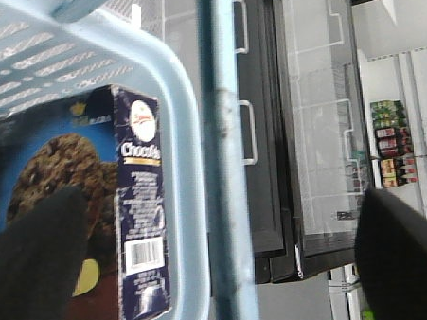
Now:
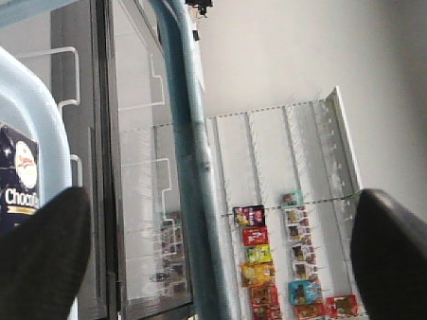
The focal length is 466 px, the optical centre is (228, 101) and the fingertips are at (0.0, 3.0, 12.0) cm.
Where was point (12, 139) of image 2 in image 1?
[128, 100]
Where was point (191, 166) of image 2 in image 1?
[211, 132]
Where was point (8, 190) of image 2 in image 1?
[125, 144]
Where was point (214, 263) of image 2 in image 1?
[224, 226]
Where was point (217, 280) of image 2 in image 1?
[225, 243]
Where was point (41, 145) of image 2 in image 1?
[171, 100]
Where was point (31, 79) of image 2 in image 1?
[152, 42]
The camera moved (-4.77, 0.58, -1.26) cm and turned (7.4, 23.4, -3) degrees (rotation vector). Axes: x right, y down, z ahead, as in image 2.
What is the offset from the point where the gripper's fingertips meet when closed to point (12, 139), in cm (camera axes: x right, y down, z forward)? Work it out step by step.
Same point in image 1: (128, 100)
Lens distortion: small
With the camera's turn undone = (128, 100) rotated by (-7.4, -23.4, 3) degrees = (-108, 155)
Parallax in x = -108 - 12 = -120 px
Pixels from centre = -108 - 228 = -336 px
Depth = (focal length * move right - pixels from centre * move ahead) / parallax = (466 * (-4.77) - (-336) * (-1.26)) / (-120) = (-2222.82 - 423.36) / (-120) = -2646.18 / (-120) = 22.1 cm
Right of the camera = (x - centre x) * depth / focal length = (12 - 228) * 22.1 / 466 = -10.2 cm
Down from the camera = (y - centre y) * depth / focal length = (139 - 101) * 22.1 / 466 = 1.8 cm
Offset = (right, down, depth) - fingertips = (-10.2, 1.8, 22.1) - (0.0, 3.0, 12.0) = (-10.2, -1.2, 10.1) cm
If I closed now, would that point be between the fingertips? no
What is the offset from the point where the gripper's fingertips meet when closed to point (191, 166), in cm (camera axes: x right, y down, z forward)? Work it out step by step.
Same point in image 1: (211, 132)
Lens distortion: small
With the camera's turn undone = (211, 132) rotated by (-7.4, -23.4, 3) degrees = (0, 194)
Parallax in x = 0 - 191 = -191 px
Pixels from centre = 0 - 228 = -228 px
Depth = (focal length * move right - pixels from centre * move ahead) / parallax = (466 * (-4.77) - (-228) * (-1.26)) / (-191) = (-2222.82 - 287.28) / (-191) = -2510.1 / (-191) = 13.1 cm
Right of the camera = (x - centre x) * depth / focal length = (191 - 228) * 13.1 / 466 = -1.0 cm
Down from the camera = (y - centre y) * depth / focal length = (166 - 101) * 13.1 / 466 = 1.8 cm
Offset = (right, down, depth) - fingertips = (-1.0, 1.8, 13.1) - (0.0, 3.0, 12.0) = (-1.0, -1.2, 1.1) cm
If I closed now, would that point be between the fingertips? maybe
